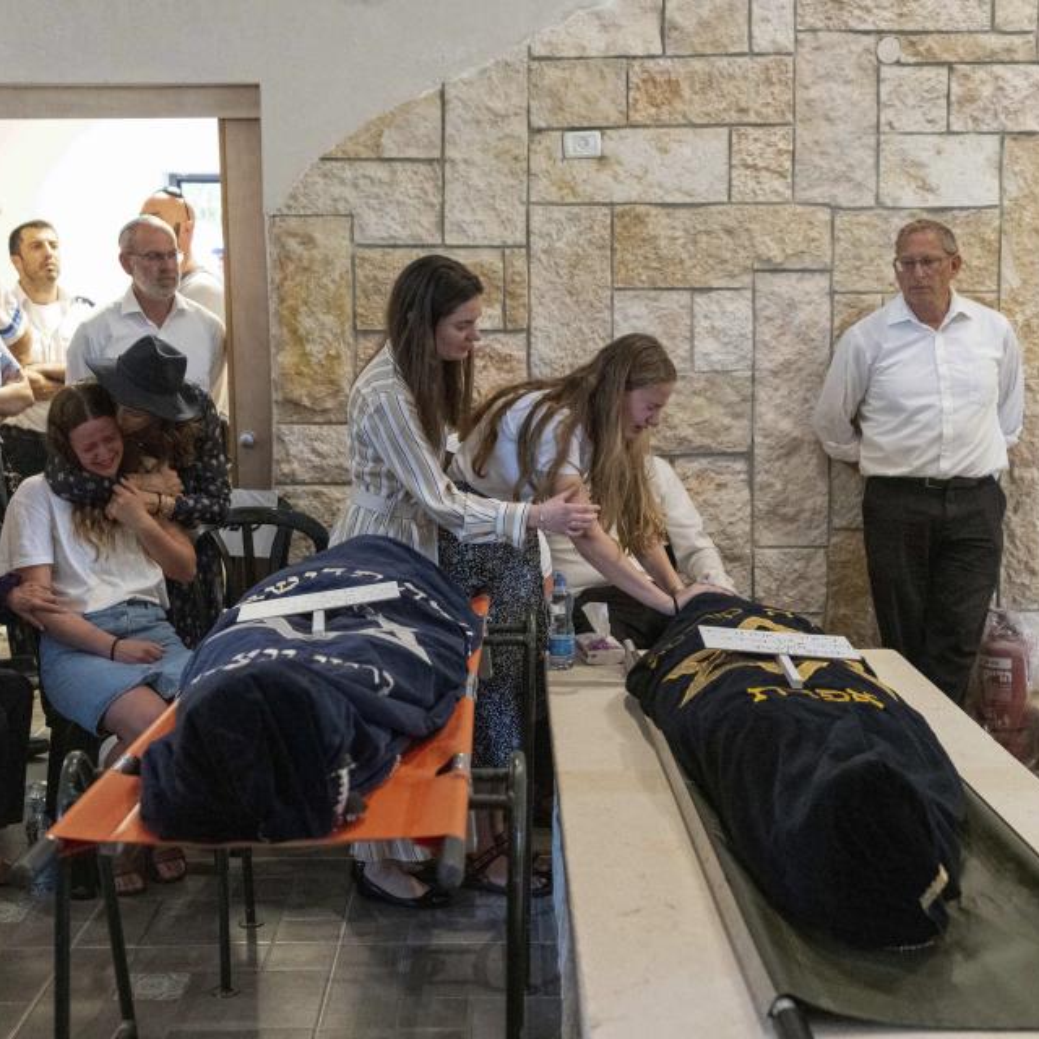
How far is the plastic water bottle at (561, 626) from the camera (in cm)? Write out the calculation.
Edges: (562, 574), (561, 669)
Actual size ≈ 22.6 cm
Size in the image = √((562 - 561)² + (669 - 574)²) = 95 px
Focal length ≈ 1540 px
Distance = focal length · actual size / size in the image = 1540 · 22.6 / 95 = 366.4 cm
